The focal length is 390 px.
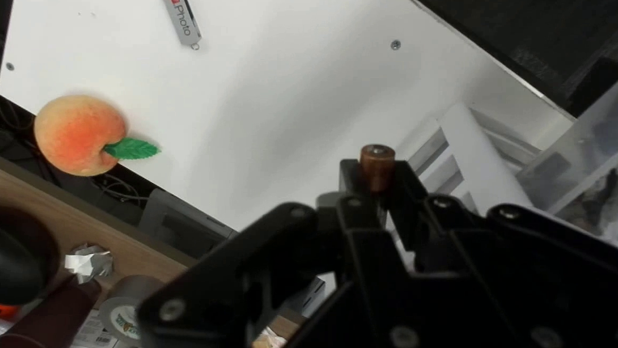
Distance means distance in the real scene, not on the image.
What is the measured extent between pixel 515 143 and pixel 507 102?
61 mm

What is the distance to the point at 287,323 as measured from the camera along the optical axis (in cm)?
53.4

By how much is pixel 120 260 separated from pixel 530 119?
1.919 feet

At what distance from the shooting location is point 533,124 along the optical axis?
342 mm

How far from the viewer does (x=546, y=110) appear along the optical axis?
1.100 feet

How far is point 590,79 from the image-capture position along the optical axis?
1.040 m

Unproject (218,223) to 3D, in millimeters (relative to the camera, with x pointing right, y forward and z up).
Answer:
(-272, 1173, -149)

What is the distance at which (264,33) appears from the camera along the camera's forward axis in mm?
331

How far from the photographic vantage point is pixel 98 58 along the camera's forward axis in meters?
0.361

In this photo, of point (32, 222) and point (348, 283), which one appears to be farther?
point (32, 222)

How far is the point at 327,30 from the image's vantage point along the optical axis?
12.76 inches

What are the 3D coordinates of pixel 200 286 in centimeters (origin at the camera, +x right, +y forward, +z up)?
(-2.4, 8.8, -2.5)

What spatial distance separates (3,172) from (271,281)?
61.6cm

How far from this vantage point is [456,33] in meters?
0.315

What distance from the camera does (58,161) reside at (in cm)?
34.1

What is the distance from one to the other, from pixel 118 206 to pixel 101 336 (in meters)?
0.854

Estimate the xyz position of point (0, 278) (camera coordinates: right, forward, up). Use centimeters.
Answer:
(-46.8, 58.7, -15.8)

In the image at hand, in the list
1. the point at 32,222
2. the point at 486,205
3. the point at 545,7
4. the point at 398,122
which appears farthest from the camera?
the point at 545,7

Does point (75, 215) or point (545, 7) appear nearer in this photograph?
point (75, 215)

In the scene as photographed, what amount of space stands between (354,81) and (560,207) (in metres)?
0.192

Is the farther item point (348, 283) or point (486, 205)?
point (486, 205)

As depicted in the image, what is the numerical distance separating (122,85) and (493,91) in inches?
13.36

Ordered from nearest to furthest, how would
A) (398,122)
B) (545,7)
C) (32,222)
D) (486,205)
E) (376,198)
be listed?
(376,198), (486,205), (398,122), (32,222), (545,7)
